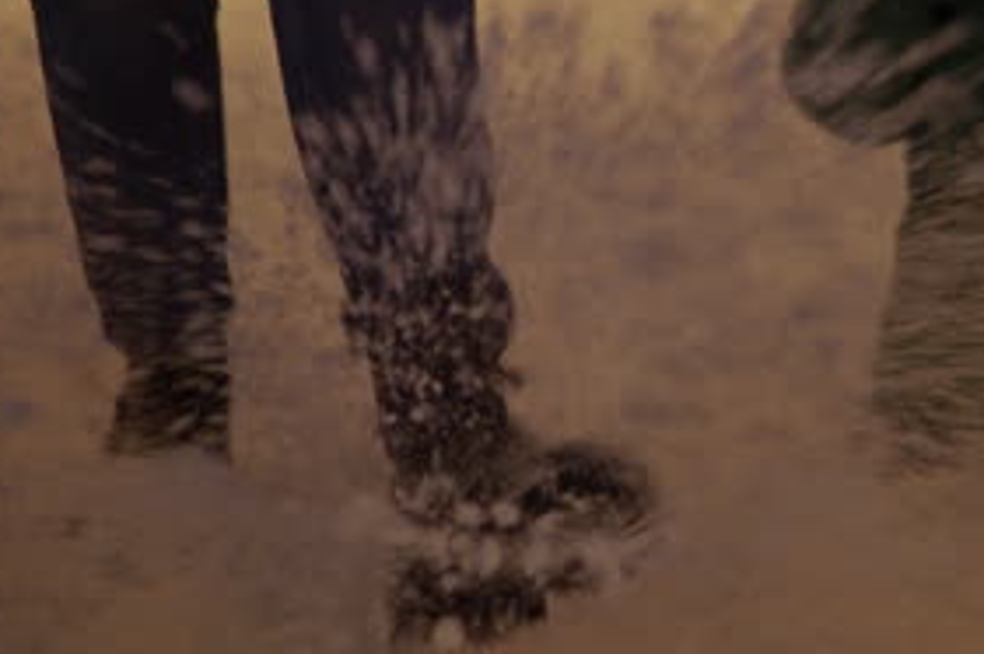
**Question:** Q: distance between the dark trouser at (334, 57) and the dark shoe at (537, 519)? Reply in plain English.
**Answer:** 0.48 metres

